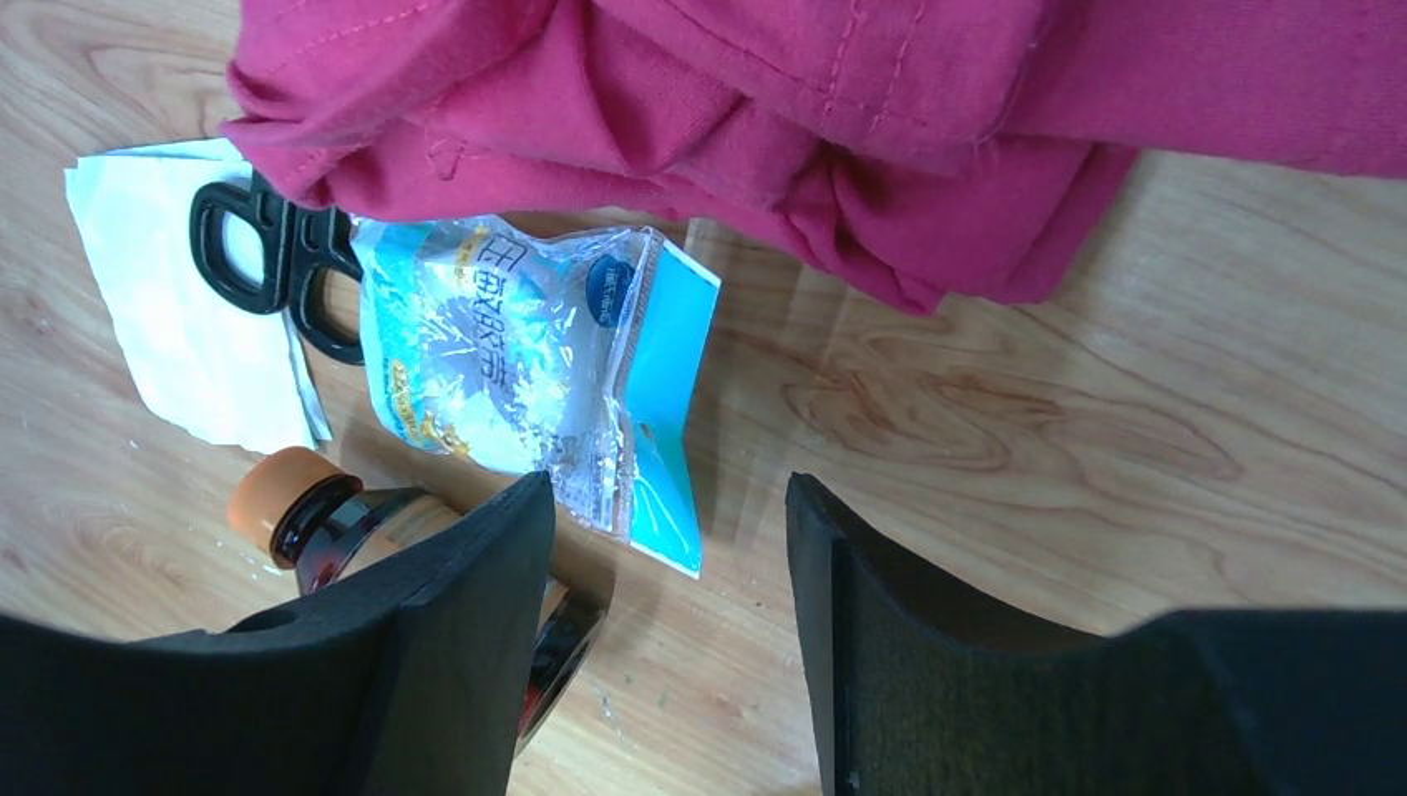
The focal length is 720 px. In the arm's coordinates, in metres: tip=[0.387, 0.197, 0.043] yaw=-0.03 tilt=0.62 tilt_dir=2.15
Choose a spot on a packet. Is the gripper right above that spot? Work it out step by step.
Packet: at (525, 347)
Going straight down, the gripper lands at: (671, 484)
Offset right in the picture ~ -0.034 m
Offset up in the picture ~ 0.026 m
Picture right, in the arm's axes = (cos(yaw), sin(yaw)) = (cos(-0.03), sin(-0.03)) = (1.000, -0.030)
Picture up, in the arm's axes = (-sin(yaw), cos(yaw)) = (0.030, 1.000)
Move = offset right * picture right + offset up * picture up = -0.034 * (1.000, -0.030) + 0.026 * (0.030, 1.000) = (-0.033, 0.027) m
Goal = tip + move = (0.387, 0.197) + (-0.033, 0.027) = (0.354, 0.224) m
Length of the move = sqrt((-0.033)**2 + 0.027**2) = 0.043 m
Lined up (within 0.02 m)? 0.043 >= 0.02, so no
